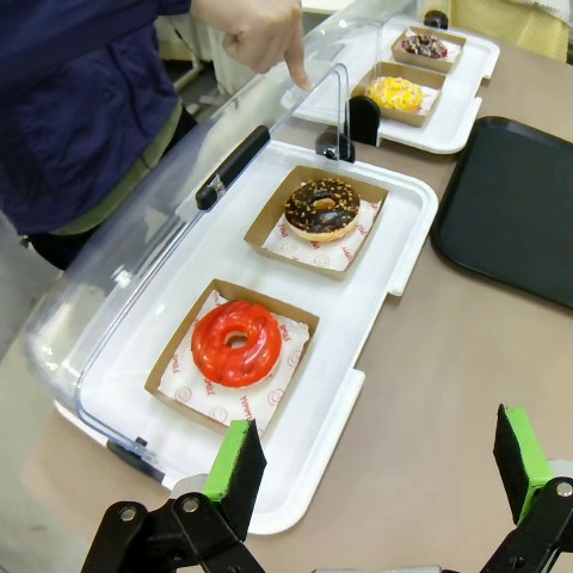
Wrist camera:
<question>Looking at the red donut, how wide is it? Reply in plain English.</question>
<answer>9.0 cm or so.</answer>
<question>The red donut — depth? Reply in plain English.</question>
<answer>The red donut sits about 39.9 cm away.</answer>
